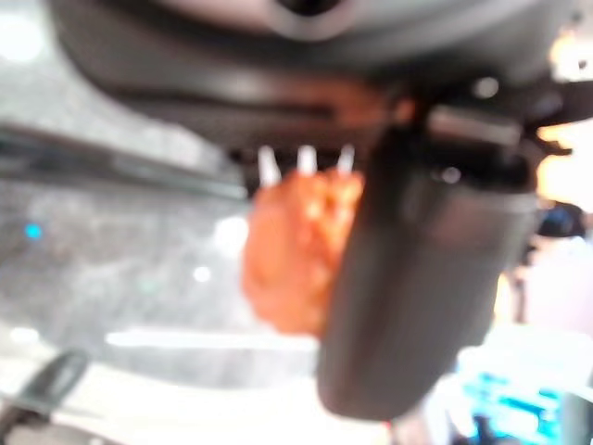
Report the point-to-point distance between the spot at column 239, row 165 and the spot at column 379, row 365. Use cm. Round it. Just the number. 10
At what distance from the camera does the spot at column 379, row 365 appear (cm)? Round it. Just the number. 8
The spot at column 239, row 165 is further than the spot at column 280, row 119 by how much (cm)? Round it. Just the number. 7
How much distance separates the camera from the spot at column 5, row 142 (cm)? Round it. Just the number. 18
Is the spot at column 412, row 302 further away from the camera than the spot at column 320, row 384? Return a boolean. False
